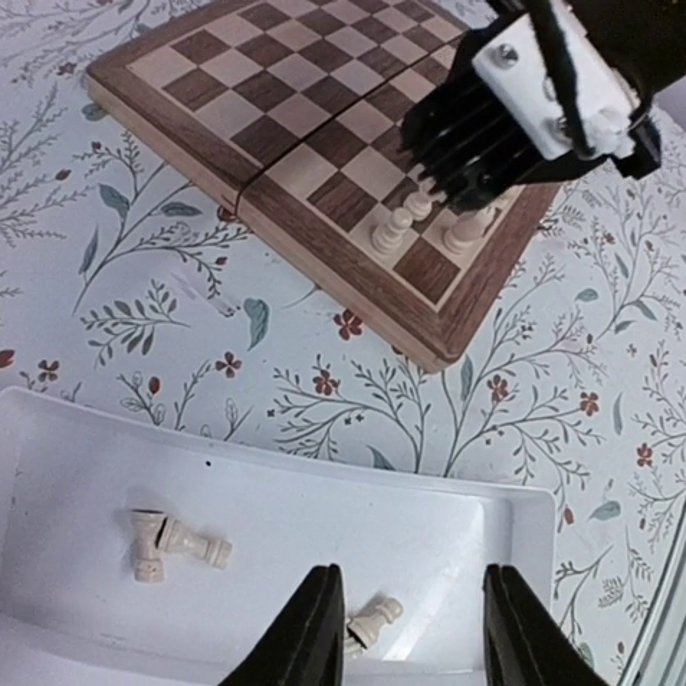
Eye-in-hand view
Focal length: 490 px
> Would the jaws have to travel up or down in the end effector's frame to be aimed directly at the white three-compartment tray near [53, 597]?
down
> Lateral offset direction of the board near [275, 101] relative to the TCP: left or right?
left
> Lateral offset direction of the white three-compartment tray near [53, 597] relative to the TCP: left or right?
left
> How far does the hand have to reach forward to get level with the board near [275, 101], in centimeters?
23.7 cm
